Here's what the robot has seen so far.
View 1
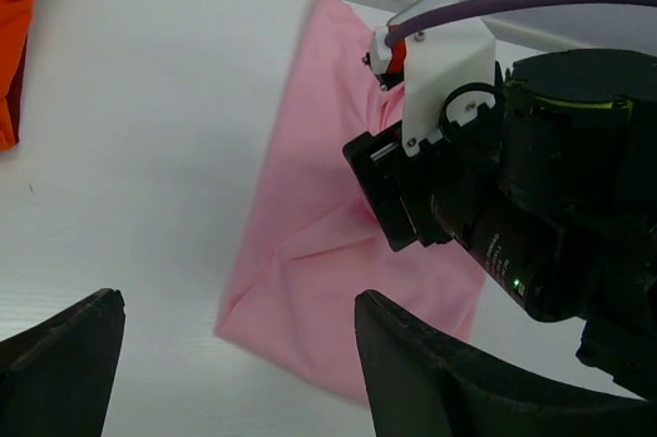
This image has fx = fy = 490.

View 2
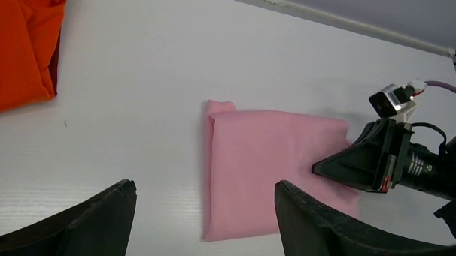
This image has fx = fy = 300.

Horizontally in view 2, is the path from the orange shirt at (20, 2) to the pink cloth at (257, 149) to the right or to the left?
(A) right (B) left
(A) right
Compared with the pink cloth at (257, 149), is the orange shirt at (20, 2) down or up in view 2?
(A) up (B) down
(A) up
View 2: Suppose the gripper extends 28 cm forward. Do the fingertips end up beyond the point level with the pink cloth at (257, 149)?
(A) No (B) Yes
(B) Yes
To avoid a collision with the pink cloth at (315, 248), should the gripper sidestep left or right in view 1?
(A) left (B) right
(A) left
